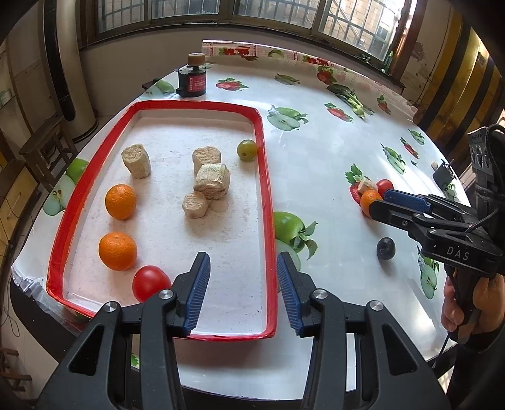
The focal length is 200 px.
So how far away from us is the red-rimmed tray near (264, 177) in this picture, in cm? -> 20.6 cm
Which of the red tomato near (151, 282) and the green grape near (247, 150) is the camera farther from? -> the green grape
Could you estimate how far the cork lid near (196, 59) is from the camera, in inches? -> 11.1 in
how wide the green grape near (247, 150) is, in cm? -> 2.6 cm
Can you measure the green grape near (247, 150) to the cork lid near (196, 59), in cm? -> 23.5 cm
